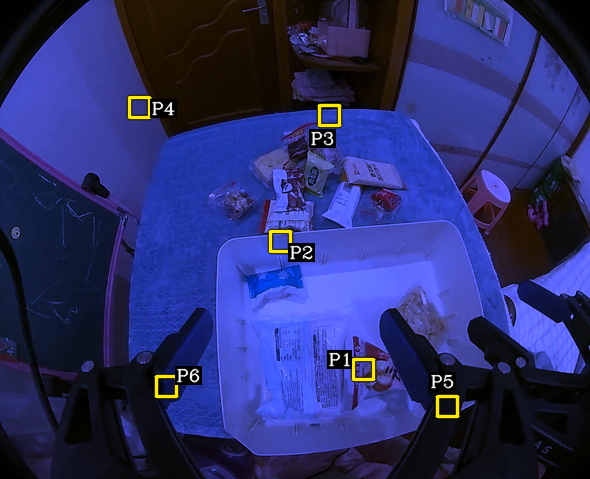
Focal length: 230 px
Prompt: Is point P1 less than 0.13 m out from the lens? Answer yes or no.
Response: No.

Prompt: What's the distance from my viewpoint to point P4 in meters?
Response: 0.897 m.

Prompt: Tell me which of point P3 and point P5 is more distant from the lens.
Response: Point P3.

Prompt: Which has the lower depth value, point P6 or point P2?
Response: Point P6.

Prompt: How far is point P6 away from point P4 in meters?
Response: 1.491 m.

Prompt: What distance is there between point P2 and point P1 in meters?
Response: 0.179 m.

